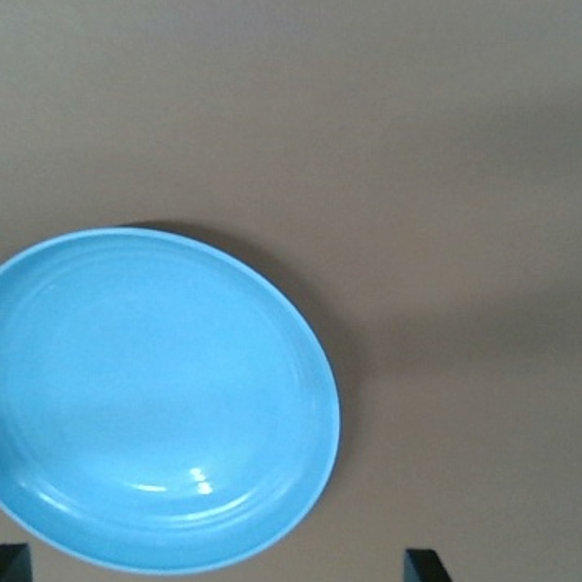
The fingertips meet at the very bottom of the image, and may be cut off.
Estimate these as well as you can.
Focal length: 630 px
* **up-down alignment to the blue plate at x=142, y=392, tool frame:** up: 1.0 centimeters
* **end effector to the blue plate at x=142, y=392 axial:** 16.9 centimeters
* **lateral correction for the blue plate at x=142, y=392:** left: 5.2 centimeters
